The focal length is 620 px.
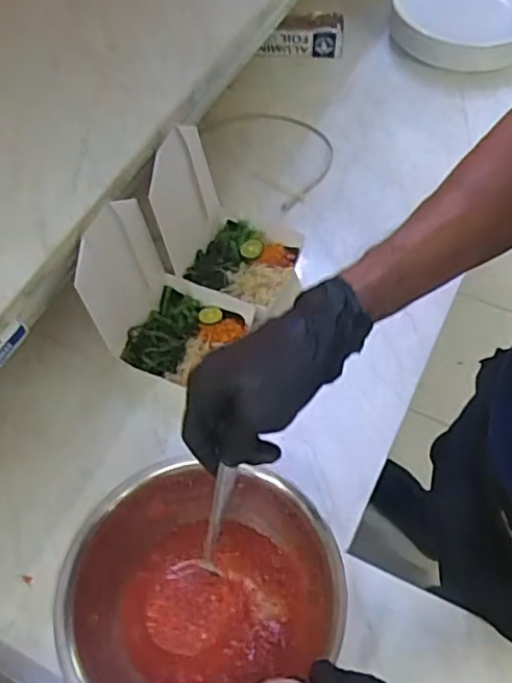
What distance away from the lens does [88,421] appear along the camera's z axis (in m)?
0.70

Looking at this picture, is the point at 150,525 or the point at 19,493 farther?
the point at 19,493

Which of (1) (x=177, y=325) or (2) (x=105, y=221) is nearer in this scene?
(2) (x=105, y=221)

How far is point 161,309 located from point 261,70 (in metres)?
0.52

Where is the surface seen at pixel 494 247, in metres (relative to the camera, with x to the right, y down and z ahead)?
(0.154, -0.060, 0.393)

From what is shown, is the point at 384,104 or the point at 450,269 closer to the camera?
the point at 450,269

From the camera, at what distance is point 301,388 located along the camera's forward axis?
381 mm

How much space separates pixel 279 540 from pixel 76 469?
240 millimetres

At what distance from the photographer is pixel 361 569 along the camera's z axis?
60.0 centimetres

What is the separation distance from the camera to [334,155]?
92.6 centimetres

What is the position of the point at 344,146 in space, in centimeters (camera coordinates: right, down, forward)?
(13.5, -29.4, 93.5)

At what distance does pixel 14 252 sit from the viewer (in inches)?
21.98

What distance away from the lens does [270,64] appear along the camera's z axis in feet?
3.44

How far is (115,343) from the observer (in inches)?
27.23

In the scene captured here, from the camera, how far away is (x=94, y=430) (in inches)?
27.41

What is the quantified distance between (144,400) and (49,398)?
0.352ft

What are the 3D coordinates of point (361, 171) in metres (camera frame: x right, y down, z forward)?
(0.157, -0.251, 0.913)

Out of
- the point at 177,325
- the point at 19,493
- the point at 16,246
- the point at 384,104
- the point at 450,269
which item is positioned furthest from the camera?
the point at 384,104

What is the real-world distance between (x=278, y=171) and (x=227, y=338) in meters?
0.31

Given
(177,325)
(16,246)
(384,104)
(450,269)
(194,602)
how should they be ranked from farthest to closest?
(384,104)
(177,325)
(16,246)
(194,602)
(450,269)

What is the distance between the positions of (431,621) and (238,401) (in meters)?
0.36

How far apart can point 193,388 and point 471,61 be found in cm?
85.8

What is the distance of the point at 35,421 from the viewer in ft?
2.29
